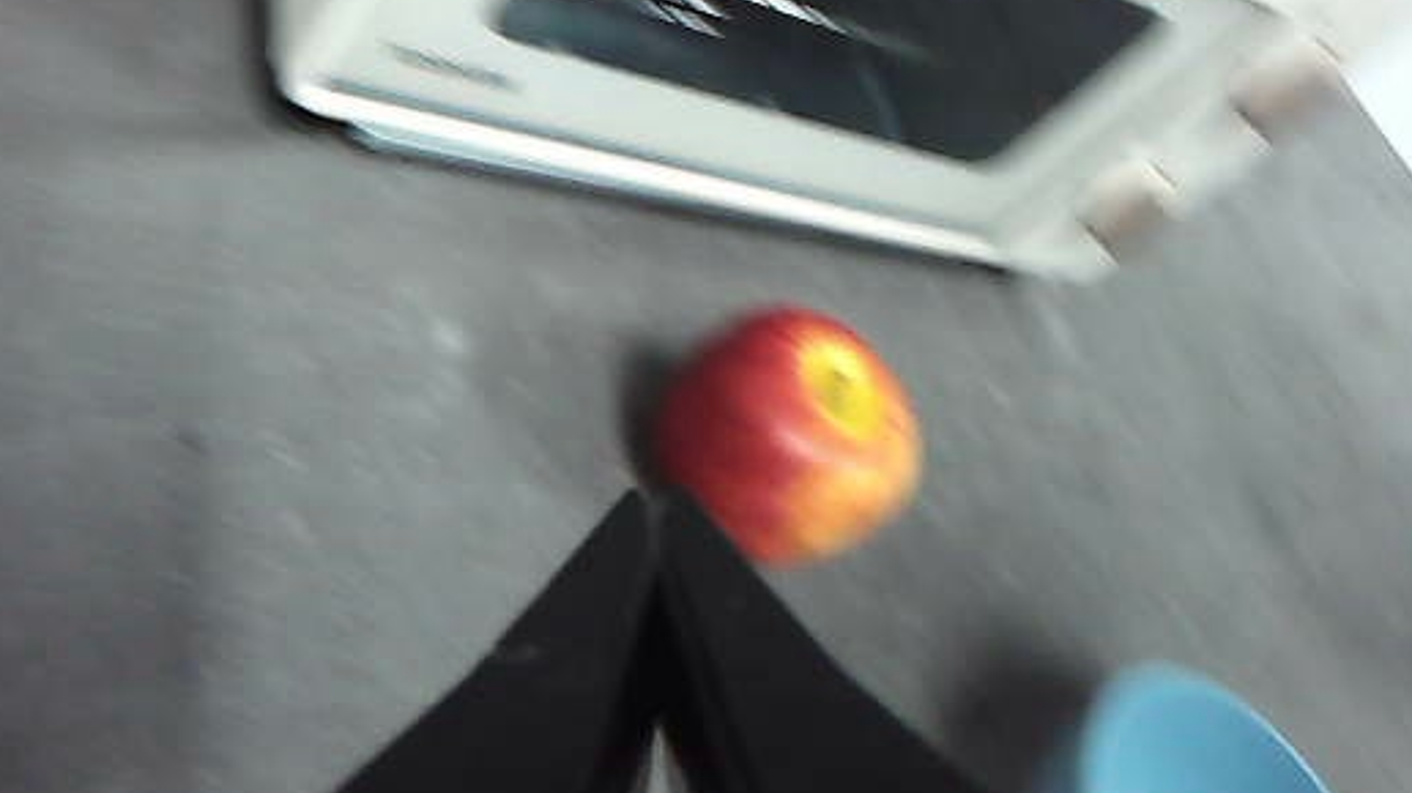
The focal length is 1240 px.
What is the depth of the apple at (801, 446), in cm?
36.4
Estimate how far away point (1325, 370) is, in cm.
71.5
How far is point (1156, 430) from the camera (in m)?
0.572
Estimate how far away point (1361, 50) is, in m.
0.456
